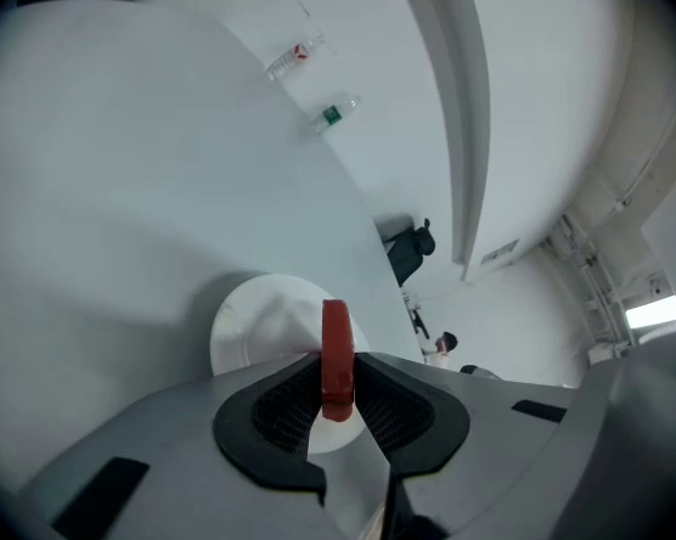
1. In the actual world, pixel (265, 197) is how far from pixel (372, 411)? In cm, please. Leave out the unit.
18.4
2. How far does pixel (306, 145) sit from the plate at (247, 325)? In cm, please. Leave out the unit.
46.0
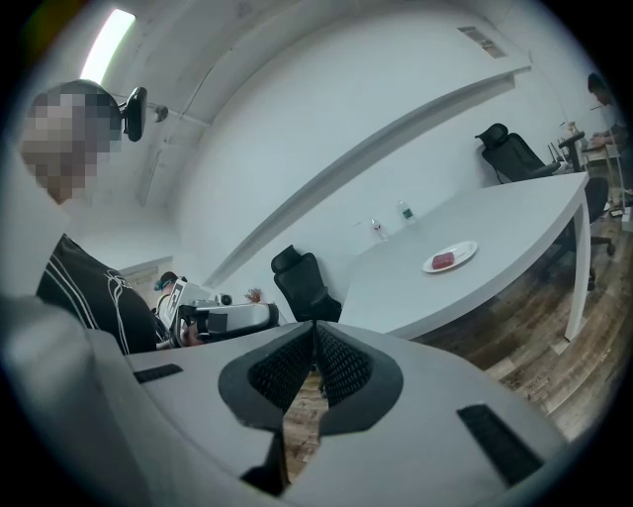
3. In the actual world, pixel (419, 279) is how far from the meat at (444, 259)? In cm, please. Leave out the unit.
9.1
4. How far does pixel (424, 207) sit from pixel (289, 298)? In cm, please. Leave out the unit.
144.5
